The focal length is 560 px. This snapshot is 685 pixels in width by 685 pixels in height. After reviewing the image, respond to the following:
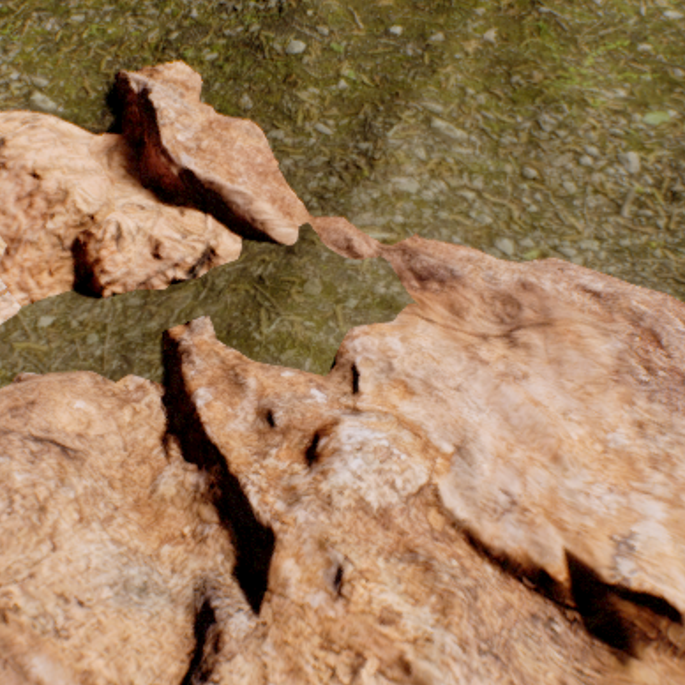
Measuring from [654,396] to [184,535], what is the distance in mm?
16984

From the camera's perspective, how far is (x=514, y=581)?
1731cm

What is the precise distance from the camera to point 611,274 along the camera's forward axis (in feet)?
87.8

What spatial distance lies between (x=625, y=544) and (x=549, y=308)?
9864 millimetres

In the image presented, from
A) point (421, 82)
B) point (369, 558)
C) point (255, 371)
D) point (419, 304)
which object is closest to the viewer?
point (369, 558)

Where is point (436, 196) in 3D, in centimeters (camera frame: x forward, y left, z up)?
(2804, -454, 729)

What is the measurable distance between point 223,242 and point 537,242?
48.7 feet

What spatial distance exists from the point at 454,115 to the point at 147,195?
1733 cm

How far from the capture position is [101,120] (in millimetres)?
32732

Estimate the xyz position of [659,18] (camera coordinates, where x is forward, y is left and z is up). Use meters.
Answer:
(36.96, -20.07, 20.88)

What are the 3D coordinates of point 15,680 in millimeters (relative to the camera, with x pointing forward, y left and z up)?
(13104, 7698, -7853)

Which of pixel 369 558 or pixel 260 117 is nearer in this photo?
pixel 369 558

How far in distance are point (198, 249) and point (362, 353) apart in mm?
9639

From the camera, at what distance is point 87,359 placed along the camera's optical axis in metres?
24.1

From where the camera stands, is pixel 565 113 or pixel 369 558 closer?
pixel 369 558

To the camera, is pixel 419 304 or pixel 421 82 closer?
pixel 419 304

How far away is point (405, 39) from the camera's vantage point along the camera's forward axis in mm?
34779

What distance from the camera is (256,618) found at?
1491cm

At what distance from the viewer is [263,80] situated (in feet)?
109

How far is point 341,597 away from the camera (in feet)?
48.7

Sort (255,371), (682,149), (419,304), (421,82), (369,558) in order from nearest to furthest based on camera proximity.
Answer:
(369,558) → (255,371) → (419,304) → (682,149) → (421,82)

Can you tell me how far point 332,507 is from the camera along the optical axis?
1676cm

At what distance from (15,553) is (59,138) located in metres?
24.0
